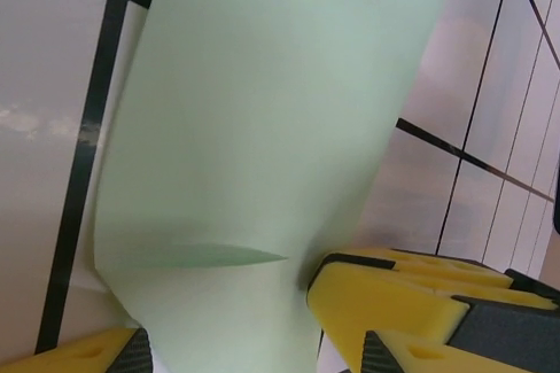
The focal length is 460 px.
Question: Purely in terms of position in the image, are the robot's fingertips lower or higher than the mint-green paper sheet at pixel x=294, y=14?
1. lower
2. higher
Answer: 1.

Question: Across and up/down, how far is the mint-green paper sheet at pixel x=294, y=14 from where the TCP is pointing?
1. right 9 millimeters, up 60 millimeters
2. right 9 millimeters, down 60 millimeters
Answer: 1.

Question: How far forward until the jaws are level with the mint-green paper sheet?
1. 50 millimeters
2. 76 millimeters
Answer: 1.

